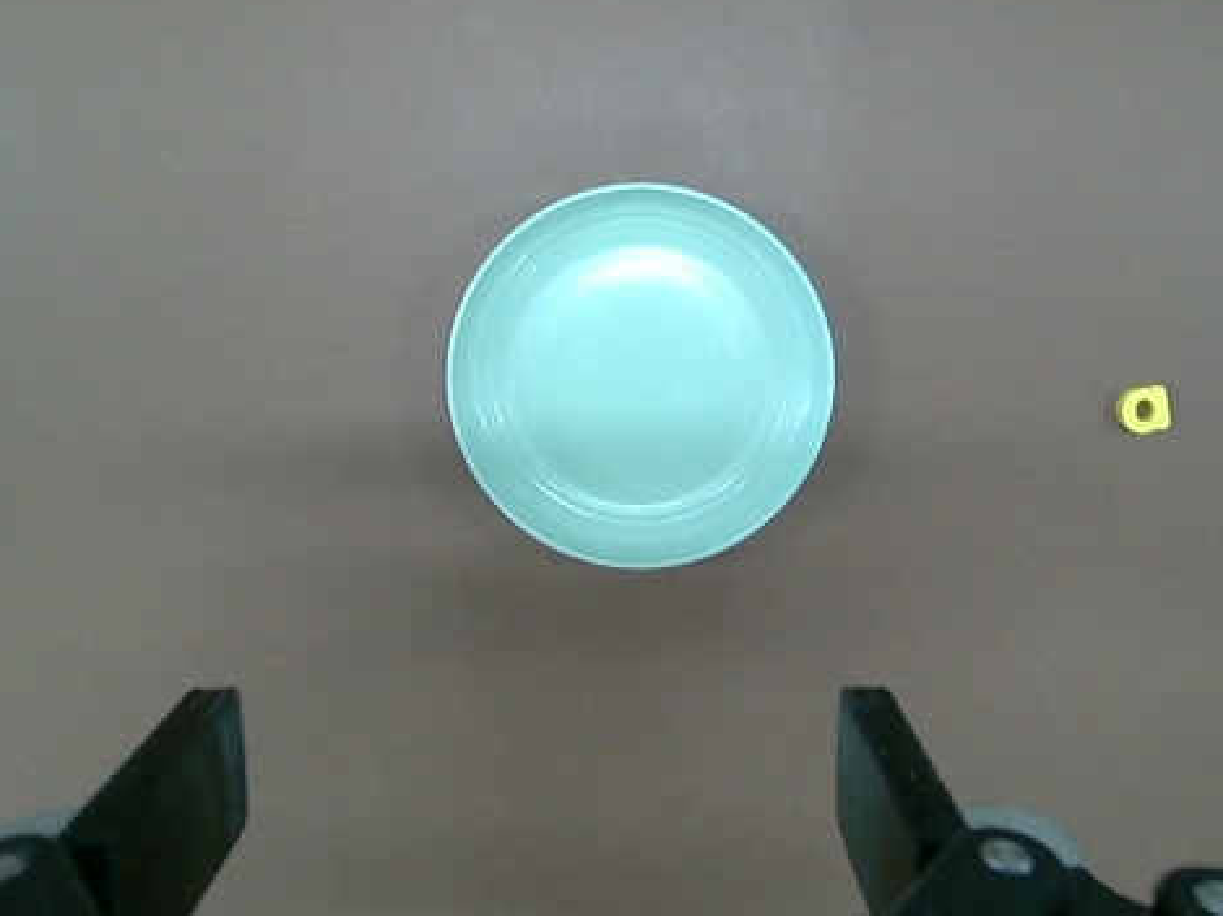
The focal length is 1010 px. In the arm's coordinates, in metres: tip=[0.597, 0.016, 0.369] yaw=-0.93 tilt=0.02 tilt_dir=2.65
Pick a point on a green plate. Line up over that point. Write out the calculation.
Green plate: pixel (641, 357)
Where the gripper would land: (603, 377)
Gap right in the image ≈ 0.020 m
Gap up in the image ≈ 0.010 m
Image right, in the arm's axes = (cos(yaw), sin(yaw)) = (cos(-0.93), sin(-0.93)) = (0.598, -0.802)
Image up, in the arm's axes = (-sin(yaw), cos(yaw)) = (0.802, 0.598)
Move = gap right * image right + gap up * image up = 0.020 * (0.598, -0.802) + 0.010 * (0.802, 0.598) = (0.020, -0.010) m
Goal = tip + move = (0.597, 0.016) + (0.020, -0.010) = (0.617, 0.006) m
Distance to move = sqrt(0.020^2 + (-0.010)^2) = 0.022 m
Lined up to begin with (within 0.02 m)? 0.022 >= 0.02, so no
